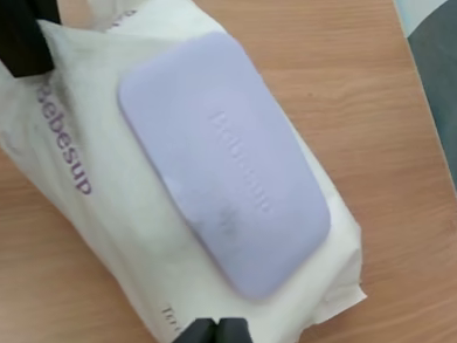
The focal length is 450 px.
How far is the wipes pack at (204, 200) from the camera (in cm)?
19.8
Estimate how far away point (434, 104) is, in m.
0.367
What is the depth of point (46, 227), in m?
0.256
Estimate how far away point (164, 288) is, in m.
0.196
